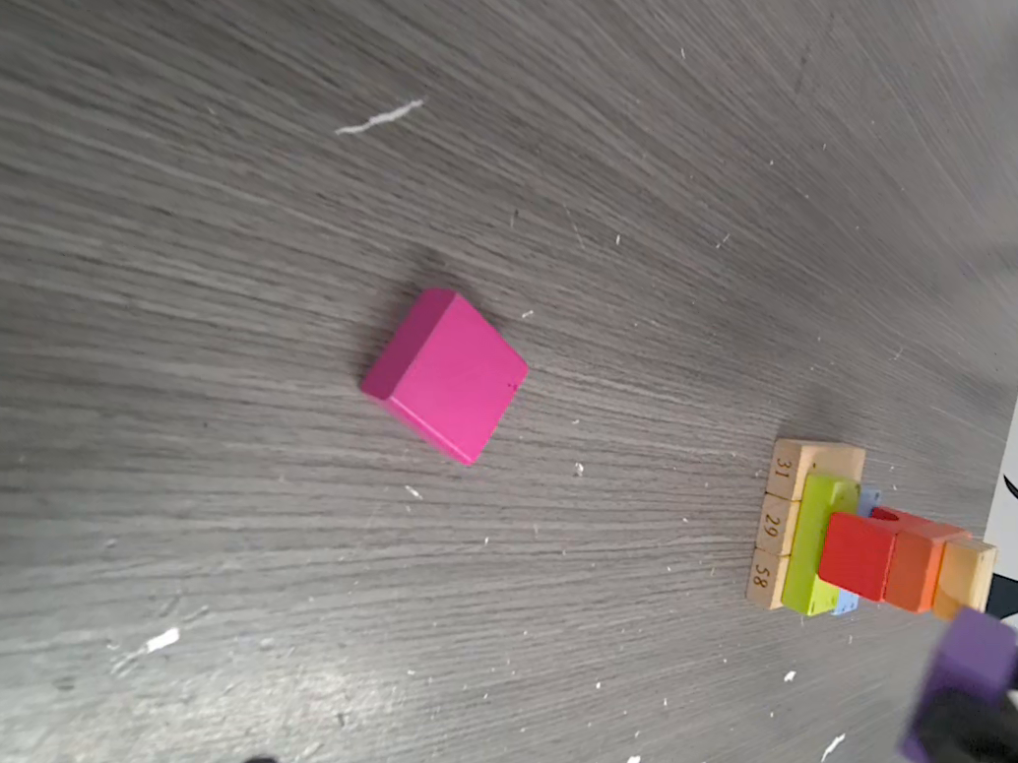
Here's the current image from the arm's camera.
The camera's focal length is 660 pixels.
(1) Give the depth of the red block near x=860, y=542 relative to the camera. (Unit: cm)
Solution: 28.7 centimeters.
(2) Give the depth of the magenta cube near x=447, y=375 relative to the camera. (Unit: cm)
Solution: 15.7 centimeters.
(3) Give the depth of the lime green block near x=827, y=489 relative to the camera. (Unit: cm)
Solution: 30.1 centimeters.
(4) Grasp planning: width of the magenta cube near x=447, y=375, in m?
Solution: 0.032 meters.
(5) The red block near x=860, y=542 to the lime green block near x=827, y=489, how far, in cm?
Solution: 2.6 centimeters.
